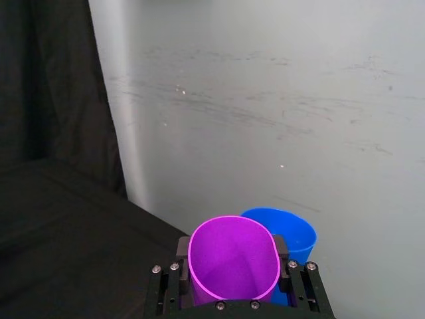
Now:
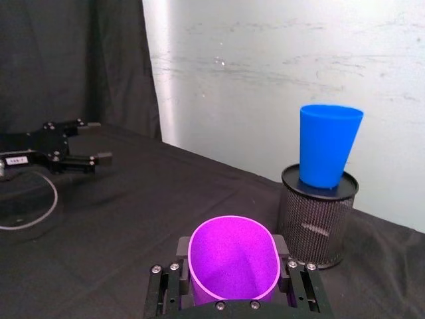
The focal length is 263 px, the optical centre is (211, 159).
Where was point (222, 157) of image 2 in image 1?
[187, 191]
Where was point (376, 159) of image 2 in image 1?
[347, 210]
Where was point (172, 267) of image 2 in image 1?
on the gripper
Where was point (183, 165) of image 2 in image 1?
[123, 230]
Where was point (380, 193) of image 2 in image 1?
[352, 245]
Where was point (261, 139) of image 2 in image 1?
[226, 177]
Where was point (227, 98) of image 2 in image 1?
[190, 129]
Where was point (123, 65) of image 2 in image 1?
[73, 91]
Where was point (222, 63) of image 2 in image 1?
[183, 92]
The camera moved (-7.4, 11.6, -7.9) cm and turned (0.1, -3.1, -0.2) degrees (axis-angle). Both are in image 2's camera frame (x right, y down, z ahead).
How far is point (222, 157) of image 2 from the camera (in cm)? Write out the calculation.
Match in image 1: (187, 191)
Lens distortion: small
Corrected for the turn = (187, 191) rotated by (-0.1, 3.1, 0.2) degrees = (201, 191)
Parallax in y = 191 − 157 = 34 px
Pixels from centre = 191 − 159 = 32 px
Depth = (focal length × move down − pixels from centre × move ahead) ÷ parallax = (263 × 11.6 − 32 × (-7.9)) ÷ 34 = (3050.8 − (-252.8)) ÷ 34 = 3303.6 ÷ 34 = 97.2 cm
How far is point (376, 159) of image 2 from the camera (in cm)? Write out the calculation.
Match in image 1: (347, 210)
Lens distortion: small
Corrected for the turn = (347, 210) rotated by (-0.1, 3.1, 0.2) degrees = (365, 213)
Parallax in y = 213 − 159 = 54 px
Pixels from centre = 213 − 159 = 54 px
Depth = (focal length × move down − pixels from centre × move ahead) ÷ parallax = (263 × 11.6 − 54 × (-7.9)) ÷ 54 = (3050.8 − (-426.6)) ÷ 54 = 3477.4 ÷ 54 = 64.4 cm
